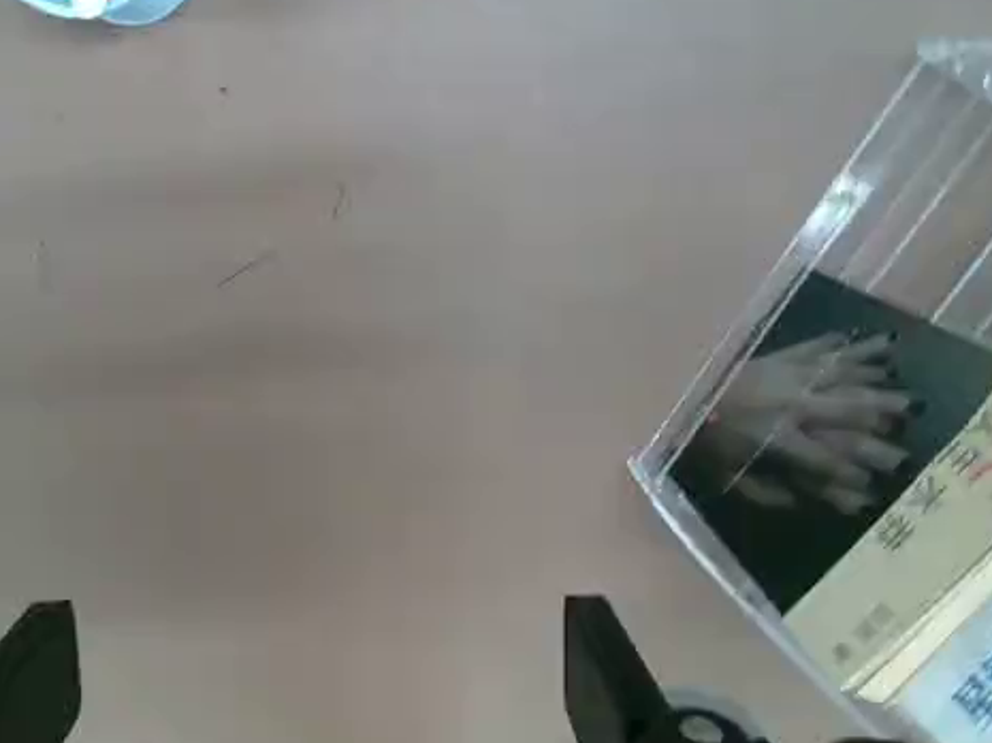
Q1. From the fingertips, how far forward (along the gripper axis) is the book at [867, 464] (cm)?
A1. 25.9 cm

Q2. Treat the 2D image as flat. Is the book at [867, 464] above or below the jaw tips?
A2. above

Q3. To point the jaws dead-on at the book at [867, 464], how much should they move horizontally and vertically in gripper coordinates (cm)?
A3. right 25.9 cm and down 5.3 cm

